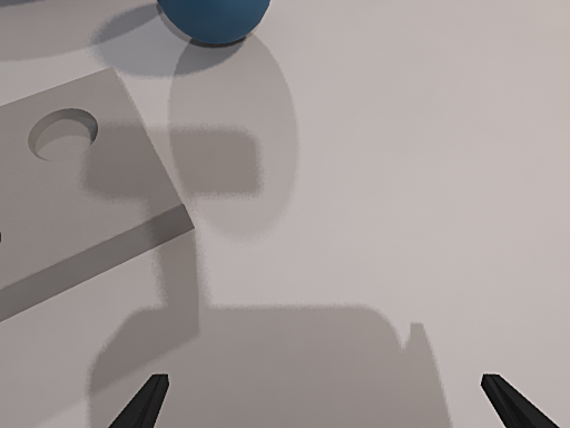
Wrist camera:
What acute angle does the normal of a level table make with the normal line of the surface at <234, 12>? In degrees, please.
90°
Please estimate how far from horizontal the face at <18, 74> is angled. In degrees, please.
0°
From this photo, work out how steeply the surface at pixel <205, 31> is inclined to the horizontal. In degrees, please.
71°
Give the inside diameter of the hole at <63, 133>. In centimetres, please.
3 centimeters
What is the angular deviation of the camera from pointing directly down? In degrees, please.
27°
